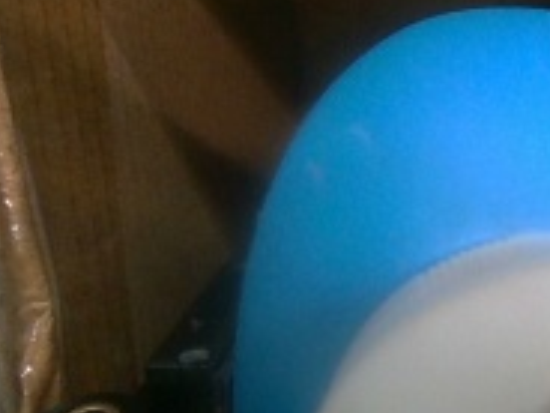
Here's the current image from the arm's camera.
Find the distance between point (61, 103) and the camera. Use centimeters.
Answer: 8.1 centimeters
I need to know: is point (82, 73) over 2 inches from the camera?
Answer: Yes
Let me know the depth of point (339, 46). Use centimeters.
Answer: 22.7 centimeters
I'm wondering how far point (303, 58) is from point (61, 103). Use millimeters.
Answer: 154 millimeters
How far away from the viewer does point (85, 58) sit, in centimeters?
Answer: 8.3 centimeters
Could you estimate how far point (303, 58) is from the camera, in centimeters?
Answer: 22.5 centimeters
